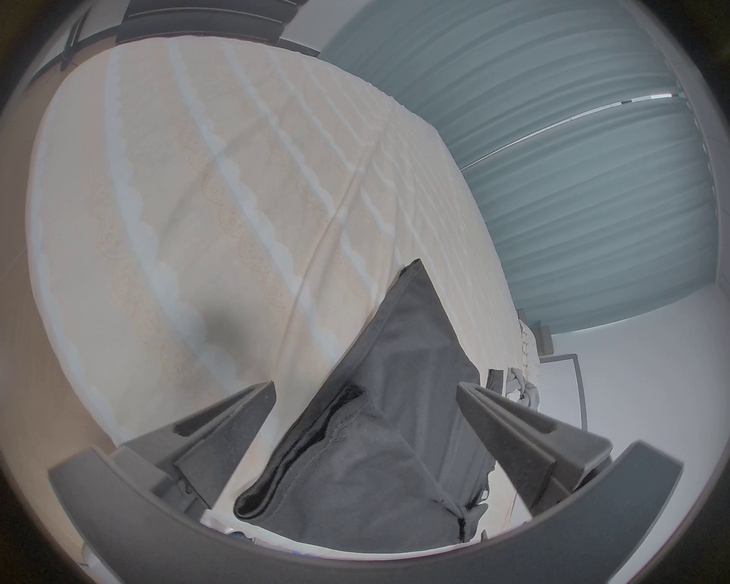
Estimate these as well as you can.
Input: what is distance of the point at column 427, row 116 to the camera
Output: It's about 109.4 centimetres away.
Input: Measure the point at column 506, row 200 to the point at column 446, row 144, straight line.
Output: Roughly 60.1 centimetres in a straight line.
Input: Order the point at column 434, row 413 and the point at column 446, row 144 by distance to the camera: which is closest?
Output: Pretty sure it's the point at column 434, row 413.
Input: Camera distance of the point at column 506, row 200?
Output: The camera is 116.5 centimetres from the point at column 506, row 200.
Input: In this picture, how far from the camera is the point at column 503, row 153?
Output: Estimated at 99.1 centimetres.
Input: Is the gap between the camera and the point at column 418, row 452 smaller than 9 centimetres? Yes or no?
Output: No.
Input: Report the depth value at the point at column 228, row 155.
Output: About 11.9 centimetres.
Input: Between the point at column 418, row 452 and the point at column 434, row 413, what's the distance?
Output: I'd say 5.3 centimetres.
